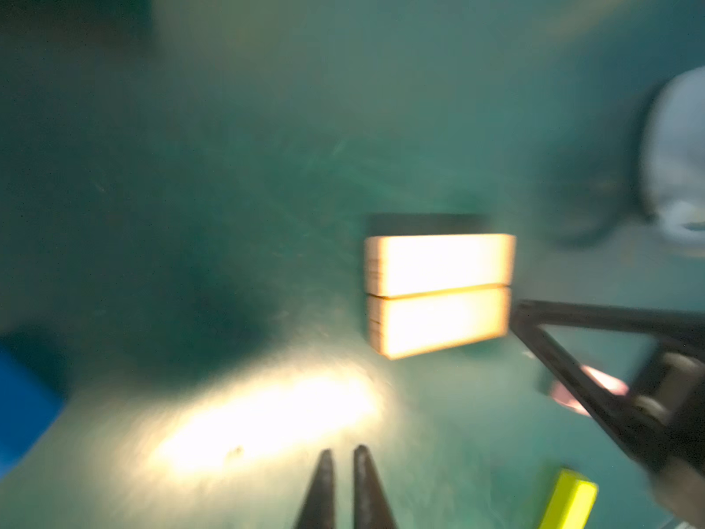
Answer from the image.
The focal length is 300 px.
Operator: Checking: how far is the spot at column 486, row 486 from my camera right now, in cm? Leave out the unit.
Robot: 19.7
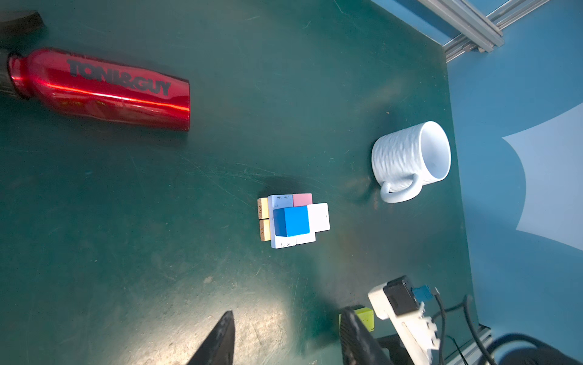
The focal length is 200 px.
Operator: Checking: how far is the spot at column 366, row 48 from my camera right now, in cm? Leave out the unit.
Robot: 39.3
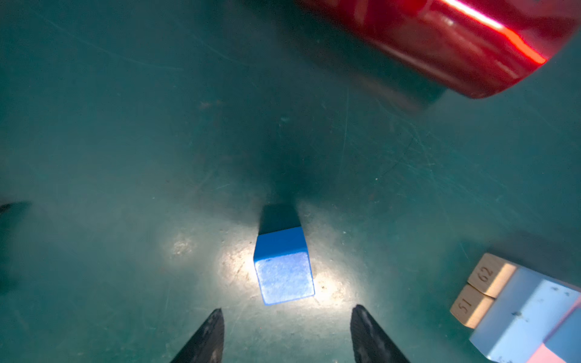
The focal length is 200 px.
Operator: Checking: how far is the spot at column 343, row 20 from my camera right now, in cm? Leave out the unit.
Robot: 8.2
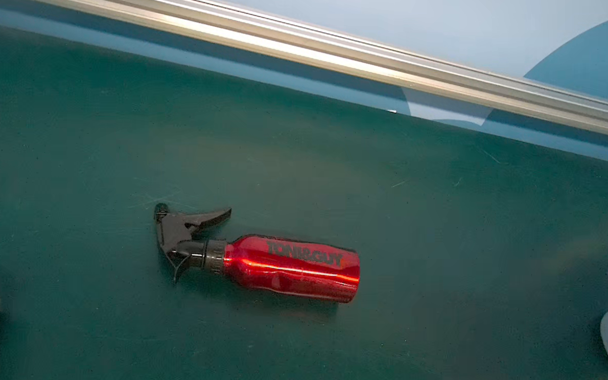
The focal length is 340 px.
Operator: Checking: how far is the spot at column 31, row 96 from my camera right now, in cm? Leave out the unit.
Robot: 35.9
